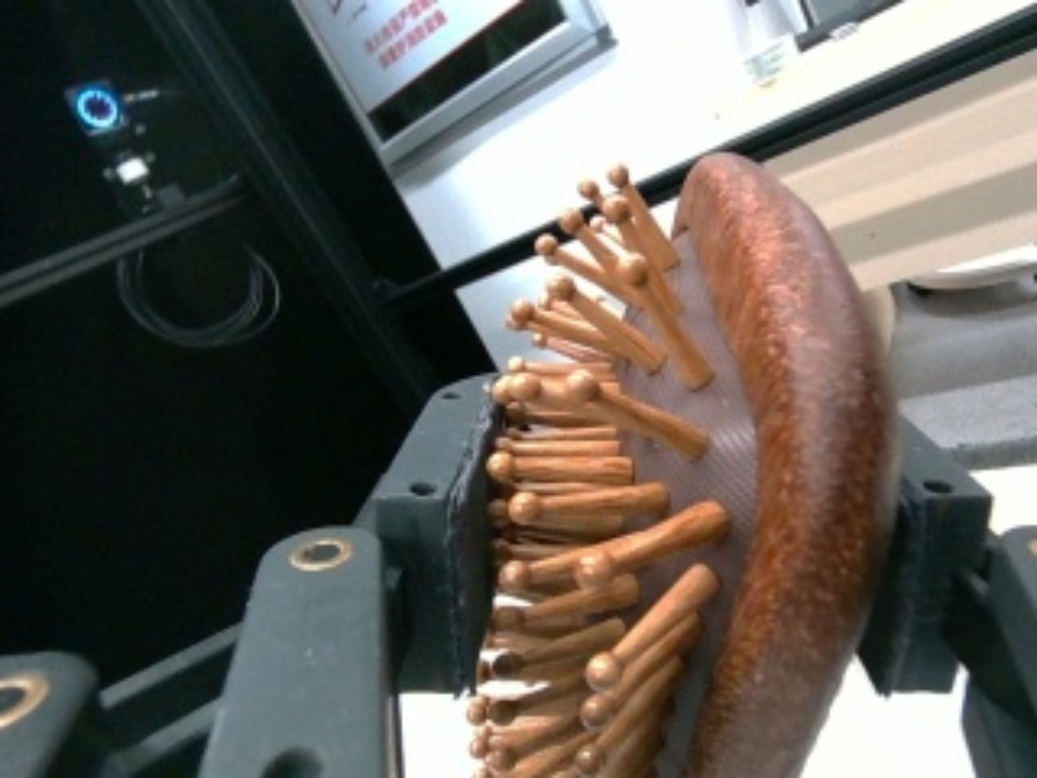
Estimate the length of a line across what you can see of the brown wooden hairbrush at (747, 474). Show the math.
True size ≈ 4.9 cm
Edges: (492, 457), (893, 485)
Apparent size = √((893 − 492)² + (485 − 457)²) = 402 px
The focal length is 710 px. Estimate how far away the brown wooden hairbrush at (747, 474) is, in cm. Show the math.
Depth = focal length × true size ÷ apparent size = 710 × 4.9 ÷ 402 = 8.7 cm
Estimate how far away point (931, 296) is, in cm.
183.0
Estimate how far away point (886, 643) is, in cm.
8.5
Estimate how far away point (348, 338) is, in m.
1.470
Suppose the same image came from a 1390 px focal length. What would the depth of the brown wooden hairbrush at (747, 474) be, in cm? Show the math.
Depth = focal length × true size ÷ apparent size = 1390 × 4.9 ÷ 402 = 16.9 cm
